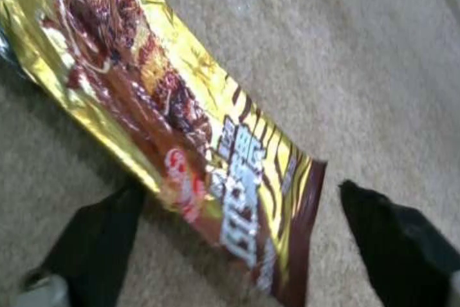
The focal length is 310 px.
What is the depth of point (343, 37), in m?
0.24
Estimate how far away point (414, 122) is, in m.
0.28
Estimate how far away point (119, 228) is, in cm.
10.7
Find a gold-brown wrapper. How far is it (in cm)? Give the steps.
Position in the image: (94, 34)
Edges: (118, 158), (213, 59)
Size in the image = √((213 − 118)² + (158 − 59)²) = 137 px
True size ≈ 6.0 cm
Distance from the camera = focal length × true size / size in the image = 310 × 6.0 / 137 = 13.6 cm
